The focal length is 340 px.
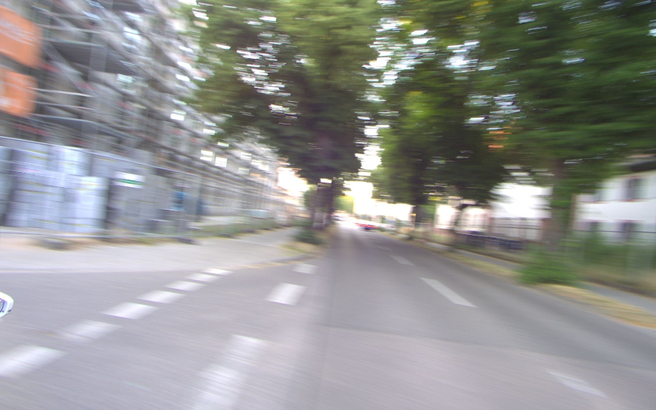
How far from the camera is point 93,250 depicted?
755cm

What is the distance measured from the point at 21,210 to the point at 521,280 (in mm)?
16736

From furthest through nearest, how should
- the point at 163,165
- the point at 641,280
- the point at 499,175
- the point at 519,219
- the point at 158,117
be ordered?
1. the point at 519,219
2. the point at 163,165
3. the point at 158,117
4. the point at 499,175
5. the point at 641,280

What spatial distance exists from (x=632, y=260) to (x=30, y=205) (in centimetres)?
2389

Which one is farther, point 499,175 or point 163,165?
point 163,165

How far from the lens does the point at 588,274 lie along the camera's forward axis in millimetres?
14458

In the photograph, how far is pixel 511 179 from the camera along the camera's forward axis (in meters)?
20.4

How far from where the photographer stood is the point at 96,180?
12.3 metres

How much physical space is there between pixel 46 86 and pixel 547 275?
22.0 meters

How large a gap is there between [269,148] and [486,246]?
61.2 feet

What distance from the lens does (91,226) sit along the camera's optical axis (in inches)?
461

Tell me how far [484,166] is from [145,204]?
17582 mm

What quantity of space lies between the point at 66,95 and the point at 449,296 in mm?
19838

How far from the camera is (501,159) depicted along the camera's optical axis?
1978 centimetres

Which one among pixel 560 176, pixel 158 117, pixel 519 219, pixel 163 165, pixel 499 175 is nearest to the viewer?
pixel 560 176

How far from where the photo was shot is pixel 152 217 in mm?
14889

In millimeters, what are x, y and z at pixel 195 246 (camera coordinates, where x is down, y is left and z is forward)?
(930, 3950, 9949)

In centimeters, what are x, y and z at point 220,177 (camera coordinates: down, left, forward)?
(-399, 1238, 3829)

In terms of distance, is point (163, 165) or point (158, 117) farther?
point (163, 165)

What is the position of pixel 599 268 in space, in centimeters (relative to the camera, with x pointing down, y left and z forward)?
(243, -1251, 1562)

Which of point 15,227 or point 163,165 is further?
point 163,165

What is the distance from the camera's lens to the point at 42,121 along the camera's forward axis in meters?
15.8

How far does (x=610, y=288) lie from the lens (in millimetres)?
12761
